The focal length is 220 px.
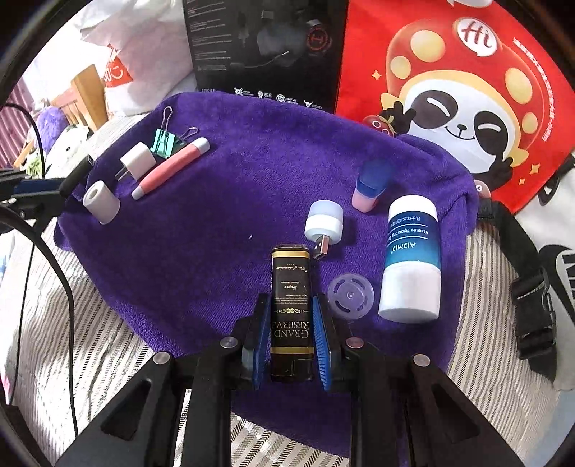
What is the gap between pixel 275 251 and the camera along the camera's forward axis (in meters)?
0.132

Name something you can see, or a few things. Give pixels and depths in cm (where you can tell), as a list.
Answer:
- black-and-gold rectangular lighter [290, 309]: 11.4 cm
- clear round plastic cap [350, 295]

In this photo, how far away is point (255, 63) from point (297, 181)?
6.30 inches

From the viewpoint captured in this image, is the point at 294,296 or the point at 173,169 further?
the point at 173,169

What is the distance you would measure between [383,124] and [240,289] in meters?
0.179

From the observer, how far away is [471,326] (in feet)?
0.391

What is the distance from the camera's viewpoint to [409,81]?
0.396 feet

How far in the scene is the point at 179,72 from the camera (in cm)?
21.8

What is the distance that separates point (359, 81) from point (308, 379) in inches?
8.70

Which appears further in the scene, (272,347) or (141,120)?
(141,120)

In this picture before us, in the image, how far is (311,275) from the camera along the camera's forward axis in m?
0.134

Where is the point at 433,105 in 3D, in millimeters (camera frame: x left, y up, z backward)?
(-113, 111, -123)

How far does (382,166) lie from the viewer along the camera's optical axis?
13.5 centimetres

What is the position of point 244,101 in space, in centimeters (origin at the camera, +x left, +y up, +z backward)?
(4.8, 14.2, -18.4)

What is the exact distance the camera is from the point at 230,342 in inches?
2.99

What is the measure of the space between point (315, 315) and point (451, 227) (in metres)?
0.112

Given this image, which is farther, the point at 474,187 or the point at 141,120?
the point at 141,120

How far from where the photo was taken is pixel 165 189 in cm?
16.9
